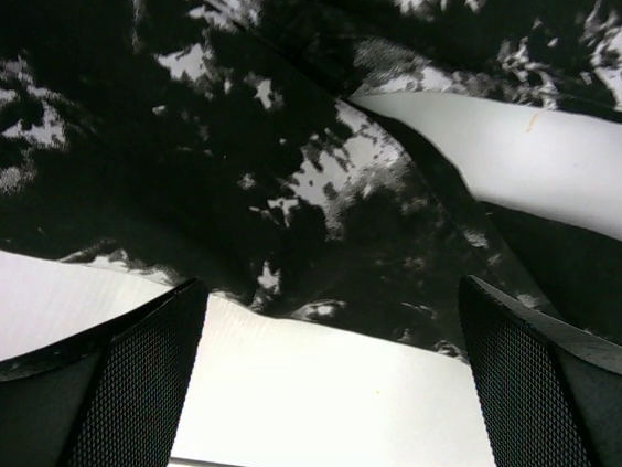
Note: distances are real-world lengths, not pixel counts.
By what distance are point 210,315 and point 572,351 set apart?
210mm

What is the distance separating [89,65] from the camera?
0.607ft

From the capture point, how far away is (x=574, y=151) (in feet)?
0.95

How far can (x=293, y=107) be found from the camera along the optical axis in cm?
21.3

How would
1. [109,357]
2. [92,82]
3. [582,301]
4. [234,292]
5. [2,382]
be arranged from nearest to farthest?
[2,382], [109,357], [92,82], [234,292], [582,301]

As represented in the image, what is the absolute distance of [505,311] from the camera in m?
0.11

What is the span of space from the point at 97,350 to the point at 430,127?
218 millimetres

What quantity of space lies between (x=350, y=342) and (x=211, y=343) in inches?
3.61

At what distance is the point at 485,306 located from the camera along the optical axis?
0.12 meters

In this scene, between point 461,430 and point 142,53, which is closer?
point 142,53

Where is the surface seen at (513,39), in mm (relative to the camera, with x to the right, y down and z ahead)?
(119, -114, 246)

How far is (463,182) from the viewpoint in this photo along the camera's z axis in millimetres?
260

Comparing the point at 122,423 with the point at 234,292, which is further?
the point at 234,292

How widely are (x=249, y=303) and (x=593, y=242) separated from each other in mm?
257

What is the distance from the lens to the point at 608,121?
0.941 ft

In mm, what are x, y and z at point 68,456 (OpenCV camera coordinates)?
(-42, 39, 76)

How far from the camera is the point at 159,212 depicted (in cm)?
20.7

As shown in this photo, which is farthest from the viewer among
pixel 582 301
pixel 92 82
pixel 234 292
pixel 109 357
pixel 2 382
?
pixel 582 301

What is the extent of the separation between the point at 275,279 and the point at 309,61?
4.62 inches

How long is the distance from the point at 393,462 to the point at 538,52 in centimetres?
31.8

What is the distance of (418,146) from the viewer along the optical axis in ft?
0.80

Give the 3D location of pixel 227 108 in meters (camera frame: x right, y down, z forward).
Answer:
(-0.039, -0.059, 0.206)

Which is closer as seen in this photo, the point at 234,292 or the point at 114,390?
the point at 114,390
